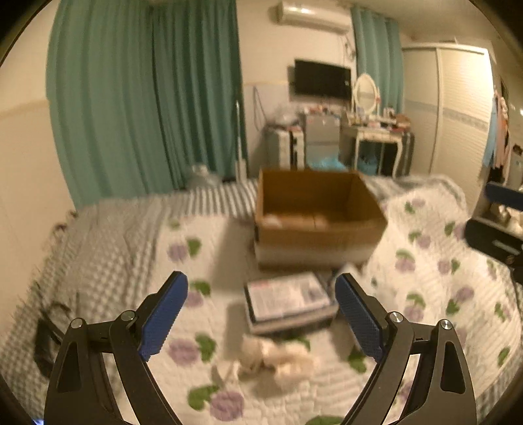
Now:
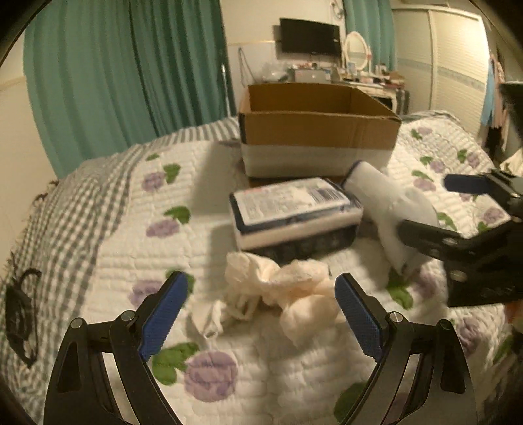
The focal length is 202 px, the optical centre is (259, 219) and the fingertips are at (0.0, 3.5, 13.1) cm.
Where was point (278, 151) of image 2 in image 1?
[283, 250]
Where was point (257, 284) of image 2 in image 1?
[261, 355]
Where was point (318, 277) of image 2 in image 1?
[298, 356]
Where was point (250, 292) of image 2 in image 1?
[256, 359]
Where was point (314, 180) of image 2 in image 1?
[308, 278]
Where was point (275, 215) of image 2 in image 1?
[276, 311]
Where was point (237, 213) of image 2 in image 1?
[250, 305]
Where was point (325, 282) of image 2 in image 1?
[303, 355]
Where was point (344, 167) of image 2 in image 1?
[335, 259]
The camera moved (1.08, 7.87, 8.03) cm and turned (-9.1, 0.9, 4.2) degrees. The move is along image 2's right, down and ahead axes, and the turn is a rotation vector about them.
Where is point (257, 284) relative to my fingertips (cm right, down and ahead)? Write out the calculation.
Match in image 1: (261, 355)
Lens distortion: too large to triangulate
Depth by eye ≈ 13.3 cm
Right of the camera = (x - centre x) * depth / focal length = (257 - 259) * 13.3 / 202 = -0.1 cm
Down from the camera = (y - centre y) * depth / focal length = (284 - 219) * 13.3 / 202 = 4.3 cm
From the fingertips = (right, down, depth) - fingertips = (-0.1, 4.3, 13.3) - (0.0, 3.5, 13.1) = (-0.1, 0.8, 0.2) cm
Between the fingers? yes
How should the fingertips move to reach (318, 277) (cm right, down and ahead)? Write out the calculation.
Match in image 1: (298, 356)
Lens distortion: too large to triangulate
Depth by eye ≈ 12.2 cm
Right of the camera ≈ 3.8 cm
Down from the camera ≈ 3.7 cm
From the fingertips = (right, down, depth) - fingertips = (3.8, 3.7, 12.2) - (0.0, 3.5, 13.1) = (3.8, 0.2, -0.9) cm
Between the fingers? maybe
